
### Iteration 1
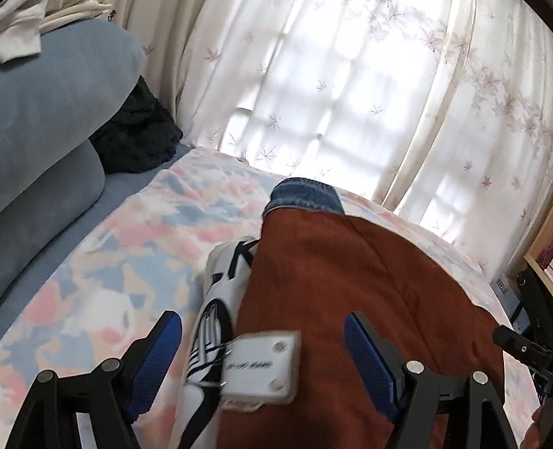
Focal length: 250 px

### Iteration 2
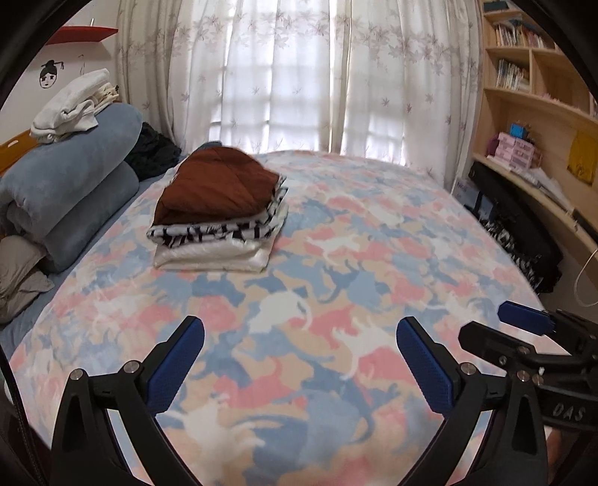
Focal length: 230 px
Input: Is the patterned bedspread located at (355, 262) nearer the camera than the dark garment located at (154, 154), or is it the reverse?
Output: patterned bedspread
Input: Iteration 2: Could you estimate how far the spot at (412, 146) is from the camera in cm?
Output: 122.4
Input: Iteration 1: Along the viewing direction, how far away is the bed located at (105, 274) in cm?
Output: 35.4
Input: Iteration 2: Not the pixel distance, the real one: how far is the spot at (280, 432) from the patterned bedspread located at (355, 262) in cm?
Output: 41.5
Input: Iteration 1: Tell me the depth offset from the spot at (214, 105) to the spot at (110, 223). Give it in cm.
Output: -46.5
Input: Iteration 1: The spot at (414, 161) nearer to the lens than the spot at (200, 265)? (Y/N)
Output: N
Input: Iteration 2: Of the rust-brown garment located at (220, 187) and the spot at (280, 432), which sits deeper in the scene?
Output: rust-brown garment located at (220, 187)
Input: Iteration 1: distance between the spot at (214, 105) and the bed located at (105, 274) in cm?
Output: 78.8
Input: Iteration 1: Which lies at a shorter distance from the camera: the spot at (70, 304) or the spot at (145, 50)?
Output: spot at (70, 304)
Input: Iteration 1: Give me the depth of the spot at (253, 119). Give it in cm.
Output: 99.5
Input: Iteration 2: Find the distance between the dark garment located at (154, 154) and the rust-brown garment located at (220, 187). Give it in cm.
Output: 95.6
